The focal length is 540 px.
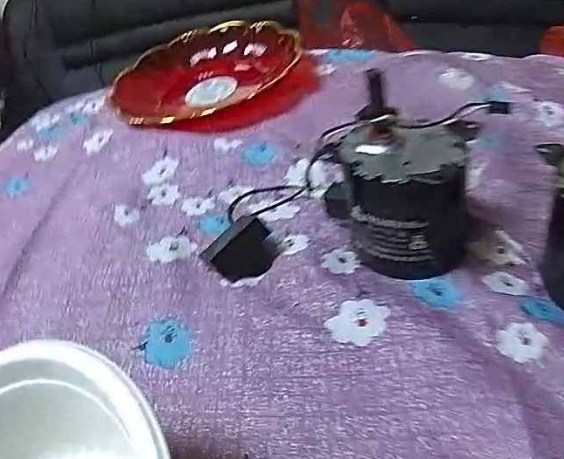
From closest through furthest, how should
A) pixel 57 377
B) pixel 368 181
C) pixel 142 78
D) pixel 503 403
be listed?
1. pixel 57 377
2. pixel 503 403
3. pixel 368 181
4. pixel 142 78

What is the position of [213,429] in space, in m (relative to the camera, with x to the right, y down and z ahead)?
(-0.026, 0.075, 0.190)

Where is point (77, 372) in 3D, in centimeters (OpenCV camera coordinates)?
(-5.8, 3.9, 13.9)

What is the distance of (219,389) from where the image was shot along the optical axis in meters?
0.205

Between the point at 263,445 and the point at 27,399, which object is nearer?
the point at 27,399

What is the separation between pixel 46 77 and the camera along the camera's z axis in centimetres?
132.8

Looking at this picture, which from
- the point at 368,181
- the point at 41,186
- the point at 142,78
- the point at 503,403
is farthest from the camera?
the point at 142,78

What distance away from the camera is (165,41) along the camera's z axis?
125.6 centimetres

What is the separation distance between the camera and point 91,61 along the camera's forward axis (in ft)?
4.278

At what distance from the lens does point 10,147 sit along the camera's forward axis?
1.493 ft

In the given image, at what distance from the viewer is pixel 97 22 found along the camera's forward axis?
1259mm

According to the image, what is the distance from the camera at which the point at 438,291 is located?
230 millimetres

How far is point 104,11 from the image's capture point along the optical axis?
1.244 m

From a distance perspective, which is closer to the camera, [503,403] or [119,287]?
[503,403]

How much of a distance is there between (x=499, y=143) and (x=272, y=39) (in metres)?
0.222

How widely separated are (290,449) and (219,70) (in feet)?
1.223

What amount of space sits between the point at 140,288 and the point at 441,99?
24.5 centimetres

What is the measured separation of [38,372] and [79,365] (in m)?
0.023

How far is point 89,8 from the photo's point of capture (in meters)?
1.247

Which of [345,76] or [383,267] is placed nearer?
[383,267]

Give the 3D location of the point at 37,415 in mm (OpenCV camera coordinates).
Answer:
(-80, 58, 154)

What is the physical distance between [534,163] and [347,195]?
13.5 centimetres

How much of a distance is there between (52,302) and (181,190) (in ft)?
0.354
